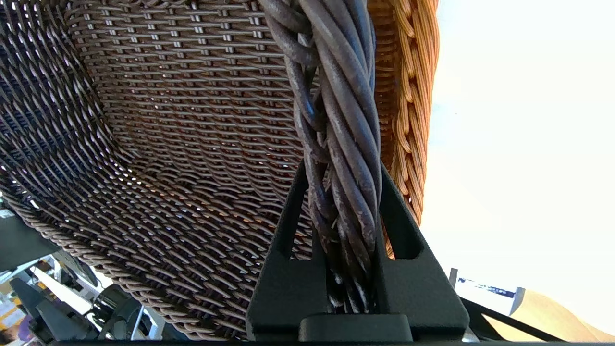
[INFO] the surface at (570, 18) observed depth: 20.3 centimetres
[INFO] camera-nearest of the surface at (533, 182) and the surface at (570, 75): the surface at (570, 75)
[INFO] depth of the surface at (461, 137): 27.2 centimetres
